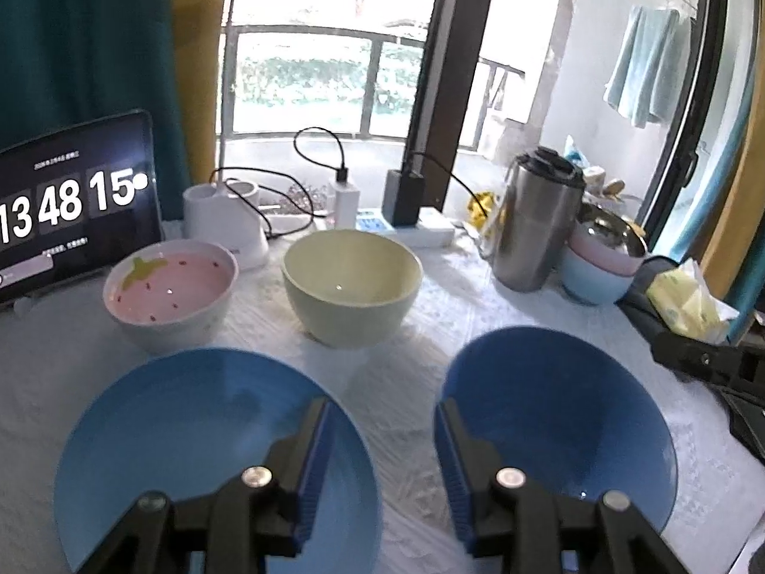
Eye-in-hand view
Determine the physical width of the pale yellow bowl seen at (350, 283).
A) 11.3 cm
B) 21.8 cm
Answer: A)
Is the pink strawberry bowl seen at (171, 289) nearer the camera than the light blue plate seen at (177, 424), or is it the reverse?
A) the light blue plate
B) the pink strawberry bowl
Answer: A)
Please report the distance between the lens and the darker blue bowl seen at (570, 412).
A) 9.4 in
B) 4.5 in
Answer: A)
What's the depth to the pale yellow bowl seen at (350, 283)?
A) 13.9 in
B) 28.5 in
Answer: A)
